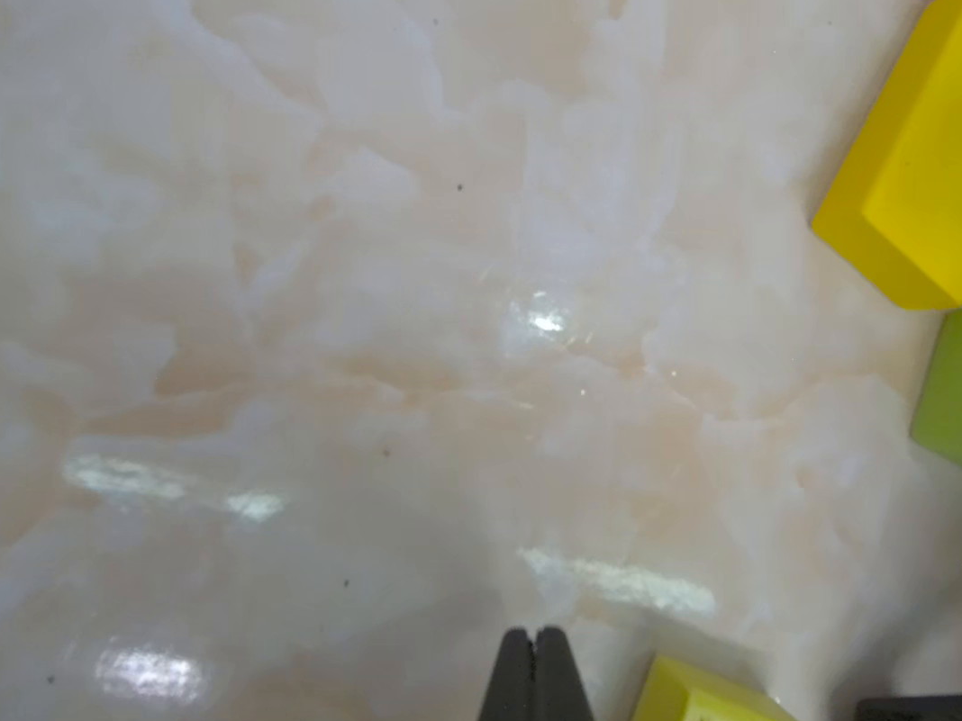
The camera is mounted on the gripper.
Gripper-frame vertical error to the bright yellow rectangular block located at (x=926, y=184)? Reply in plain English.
Shift 5.7 cm up.

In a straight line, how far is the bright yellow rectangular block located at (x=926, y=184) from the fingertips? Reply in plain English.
My estimate: 10.9 cm.

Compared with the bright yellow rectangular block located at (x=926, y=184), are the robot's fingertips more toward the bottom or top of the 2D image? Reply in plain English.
The robot's fingertips are closer to the bottom edge than the bright yellow rectangular block located at (x=926, y=184).

